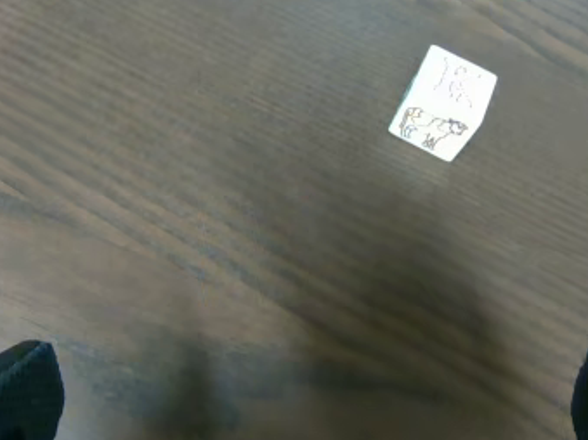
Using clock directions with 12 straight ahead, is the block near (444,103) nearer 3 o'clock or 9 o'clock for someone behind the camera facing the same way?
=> 3 o'clock
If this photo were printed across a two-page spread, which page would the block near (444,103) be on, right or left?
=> Right
